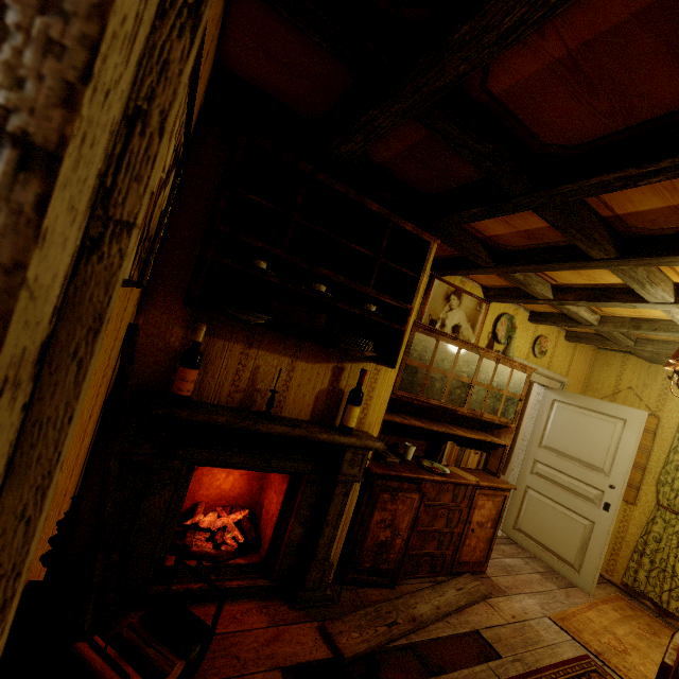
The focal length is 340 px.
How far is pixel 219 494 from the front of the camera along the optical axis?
2.70 m

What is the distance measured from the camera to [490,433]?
3.86m

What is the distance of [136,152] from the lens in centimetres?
40

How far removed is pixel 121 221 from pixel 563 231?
7.26 ft

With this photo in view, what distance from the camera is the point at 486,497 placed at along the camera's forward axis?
338 cm

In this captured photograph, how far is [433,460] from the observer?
138 inches

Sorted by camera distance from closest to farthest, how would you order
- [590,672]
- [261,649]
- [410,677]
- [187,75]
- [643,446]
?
[187,75]
[261,649]
[410,677]
[590,672]
[643,446]

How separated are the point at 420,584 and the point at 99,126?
3.72 metres

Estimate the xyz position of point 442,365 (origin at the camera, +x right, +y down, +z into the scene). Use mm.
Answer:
(923, 232, 3029)

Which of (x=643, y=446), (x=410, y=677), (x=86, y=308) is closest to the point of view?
(x=86, y=308)

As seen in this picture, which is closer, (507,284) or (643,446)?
(507,284)

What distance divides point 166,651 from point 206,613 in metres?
0.53

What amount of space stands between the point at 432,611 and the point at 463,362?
6.61ft

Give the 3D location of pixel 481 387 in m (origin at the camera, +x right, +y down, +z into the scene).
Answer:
(1.39, 0.48, 3.34)

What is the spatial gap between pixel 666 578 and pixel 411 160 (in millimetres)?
5181

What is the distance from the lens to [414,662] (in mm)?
2225

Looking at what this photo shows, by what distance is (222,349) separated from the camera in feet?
6.83

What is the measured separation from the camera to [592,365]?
5.04m

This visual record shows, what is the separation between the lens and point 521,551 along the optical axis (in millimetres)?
4320

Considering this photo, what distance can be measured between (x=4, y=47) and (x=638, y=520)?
6.03m

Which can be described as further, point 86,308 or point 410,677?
point 410,677

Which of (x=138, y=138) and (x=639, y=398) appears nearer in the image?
(x=138, y=138)

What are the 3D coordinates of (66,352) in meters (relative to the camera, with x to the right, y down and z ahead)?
(-0.32, 0.02, 0.40)
